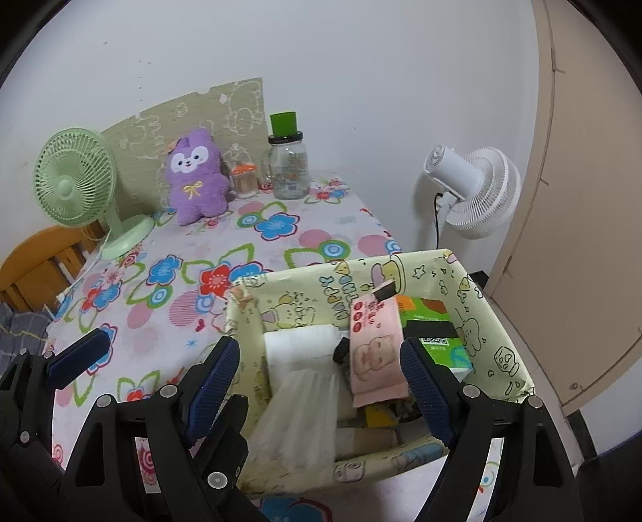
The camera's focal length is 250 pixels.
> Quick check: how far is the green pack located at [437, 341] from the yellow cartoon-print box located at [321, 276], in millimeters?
Approx. 102 mm
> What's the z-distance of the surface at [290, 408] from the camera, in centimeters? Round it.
Approx. 15 cm
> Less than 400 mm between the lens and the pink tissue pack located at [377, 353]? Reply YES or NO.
YES
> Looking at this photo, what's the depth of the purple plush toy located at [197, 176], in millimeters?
Approx. 442 mm
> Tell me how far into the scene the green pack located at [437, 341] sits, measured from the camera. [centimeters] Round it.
Approx. 15 cm
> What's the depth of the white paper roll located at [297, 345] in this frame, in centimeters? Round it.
Approx. 20 cm
